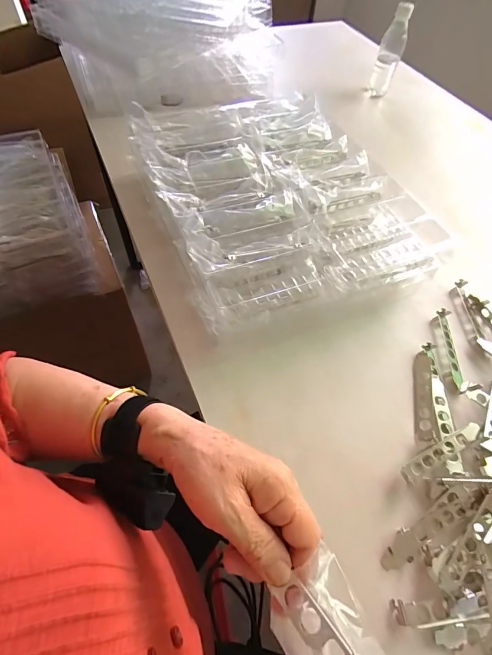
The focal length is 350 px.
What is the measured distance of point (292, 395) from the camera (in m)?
0.450

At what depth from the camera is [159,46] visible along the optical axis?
673 millimetres

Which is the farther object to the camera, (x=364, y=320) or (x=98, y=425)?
(x=364, y=320)

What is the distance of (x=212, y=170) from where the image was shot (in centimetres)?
52.1

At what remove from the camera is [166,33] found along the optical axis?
655mm

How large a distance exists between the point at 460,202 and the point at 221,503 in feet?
3.063

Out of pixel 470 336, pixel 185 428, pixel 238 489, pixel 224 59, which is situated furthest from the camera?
pixel 224 59

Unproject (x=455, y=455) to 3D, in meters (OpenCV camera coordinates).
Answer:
(0.232, 0.142, 0.389)

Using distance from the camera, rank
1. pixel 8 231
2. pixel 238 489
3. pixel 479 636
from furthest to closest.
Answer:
pixel 8 231 > pixel 479 636 > pixel 238 489

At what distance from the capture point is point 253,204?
46.2cm

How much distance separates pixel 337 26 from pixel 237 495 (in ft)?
4.364

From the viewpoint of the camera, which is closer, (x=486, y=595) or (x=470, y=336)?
(x=486, y=595)

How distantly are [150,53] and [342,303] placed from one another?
0.630 meters

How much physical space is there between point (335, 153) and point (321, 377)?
35.7 cm

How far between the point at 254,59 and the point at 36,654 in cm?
104.0

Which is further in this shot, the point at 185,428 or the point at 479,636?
the point at 479,636

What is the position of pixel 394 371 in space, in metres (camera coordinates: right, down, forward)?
(0.196, 0.058, 0.460)

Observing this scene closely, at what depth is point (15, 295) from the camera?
69.2cm

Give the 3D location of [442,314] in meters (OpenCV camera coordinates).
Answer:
(0.282, -0.018, 0.503)

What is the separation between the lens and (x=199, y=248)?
412 mm

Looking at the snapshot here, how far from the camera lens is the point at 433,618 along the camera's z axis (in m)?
0.314

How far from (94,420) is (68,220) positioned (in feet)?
1.678

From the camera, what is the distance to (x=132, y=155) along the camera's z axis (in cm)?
60.2
